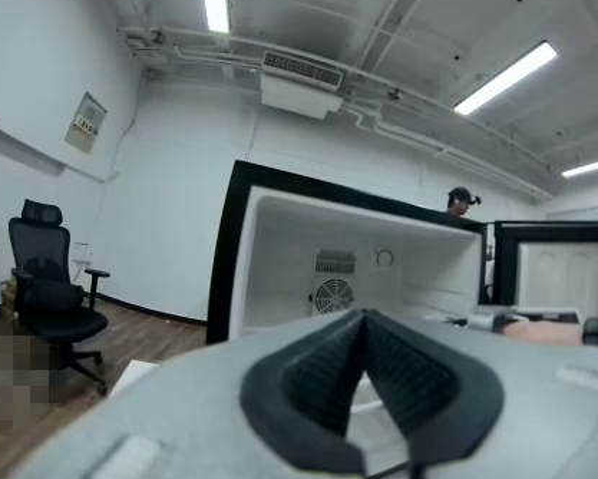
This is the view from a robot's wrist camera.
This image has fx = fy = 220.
Query: Distance of the spot at pixel 172,332 from the lens?
Result: 2.47 meters
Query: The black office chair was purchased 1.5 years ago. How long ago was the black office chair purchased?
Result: The black office chair was purchased 1.5 years ago.
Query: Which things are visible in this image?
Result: Gripper, open appliance, office chair, ceiling lights, pipes, person wearing a cap
Query: Judging by depth only, is the spot at pixel 495,114 nearer to the viewer than the open fridge at 362,257?
Result: No
Query: Where along the depth axis is the spot at pixel 363,66, counting from the camera?
Result: 2.07 meters
Query: Which has the larger depth value, the spot at pixel 247,32 or the spot at pixel 258,297?
Result: The spot at pixel 247,32
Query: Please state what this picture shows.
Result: The picture shows a gripper in the foreground before an open appliance with a white interior, in a white-walled room.
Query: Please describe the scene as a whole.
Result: A gripper with dark jaws occupies the foreground, and behind it stands an open appliance with a dark exterior and a white interior containing a round vent. A black office chair stands on a wood-look floor to the left, and a person wearing a dark cap is partly visible behind the appliance. The room has white walls, exposed ceiling pipes and bright tube-shaped lights.
